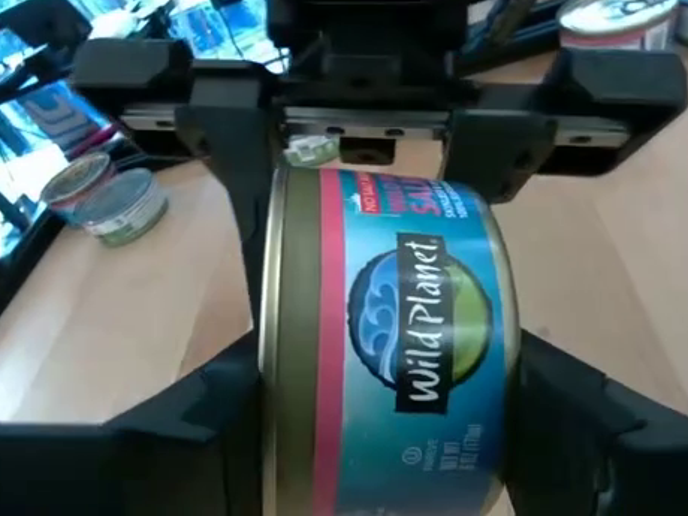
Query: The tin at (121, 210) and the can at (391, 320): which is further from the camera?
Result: The tin
